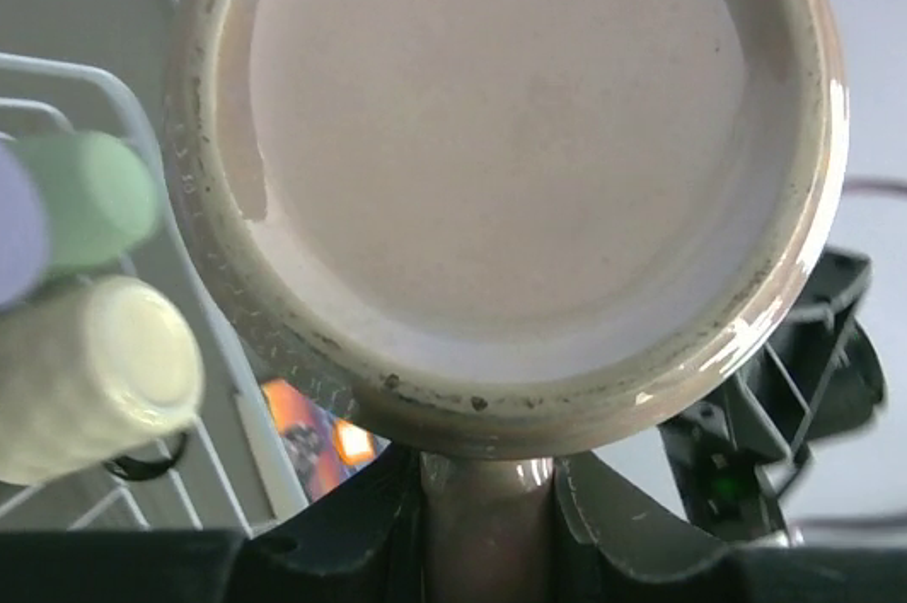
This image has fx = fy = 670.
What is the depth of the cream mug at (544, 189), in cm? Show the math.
Actual size ≈ 7.4 cm
Opposite edges: (171, 189), (839, 189)
Size in the image = 839 - 171 = 668 px
Distance = focal length · actual size / size in the image = 670 · 7.4 / 668 = 7.4 cm
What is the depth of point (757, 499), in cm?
38.5
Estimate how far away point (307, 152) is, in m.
0.073
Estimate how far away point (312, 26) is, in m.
0.073
